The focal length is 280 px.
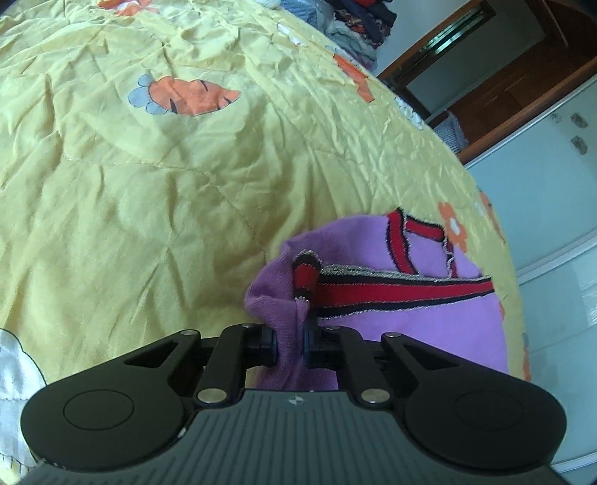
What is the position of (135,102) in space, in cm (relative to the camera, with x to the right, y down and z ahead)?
(-11.0, -10.2, 14.9)

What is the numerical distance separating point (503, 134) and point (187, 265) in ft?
5.479

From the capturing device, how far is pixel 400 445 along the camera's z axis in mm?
44

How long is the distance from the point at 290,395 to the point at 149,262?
10.3 centimetres

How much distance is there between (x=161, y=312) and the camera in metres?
0.122

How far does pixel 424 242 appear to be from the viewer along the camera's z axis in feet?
0.978

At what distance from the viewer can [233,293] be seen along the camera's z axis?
151 mm

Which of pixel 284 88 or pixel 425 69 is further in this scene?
pixel 425 69

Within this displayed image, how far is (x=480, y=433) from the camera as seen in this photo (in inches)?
1.59

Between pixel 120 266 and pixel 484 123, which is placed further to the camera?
pixel 484 123

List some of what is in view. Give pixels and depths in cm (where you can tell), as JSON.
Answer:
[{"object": "yellow bedspread", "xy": [149, 208], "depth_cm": 13.6}, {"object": "small purple garment", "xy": [410, 328]}]

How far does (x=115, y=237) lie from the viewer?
12.0cm

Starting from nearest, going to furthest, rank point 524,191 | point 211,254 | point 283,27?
point 211,254
point 283,27
point 524,191

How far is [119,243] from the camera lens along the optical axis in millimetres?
121

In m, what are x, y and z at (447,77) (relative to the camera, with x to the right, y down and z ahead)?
(2.072, -2.355, 2.797)

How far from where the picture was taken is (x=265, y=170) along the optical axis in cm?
20.1

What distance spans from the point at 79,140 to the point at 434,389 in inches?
7.95

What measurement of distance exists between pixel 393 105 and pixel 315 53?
0.212 meters
